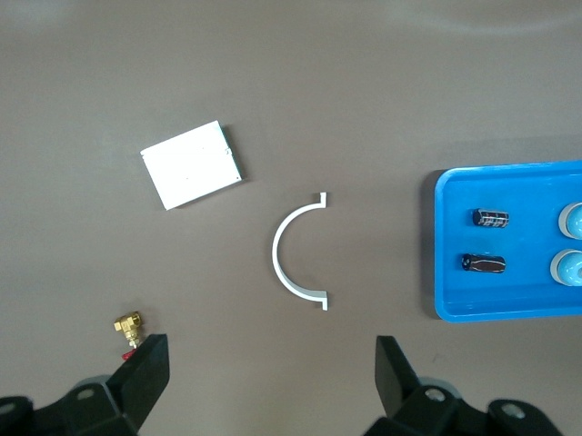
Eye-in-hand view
> In the left-right direction, how far is the white curved bracket from the fingers?
4.4 cm to the right.
> gripper pushed 67 cm where it points... still short of the white curved bracket?
No.
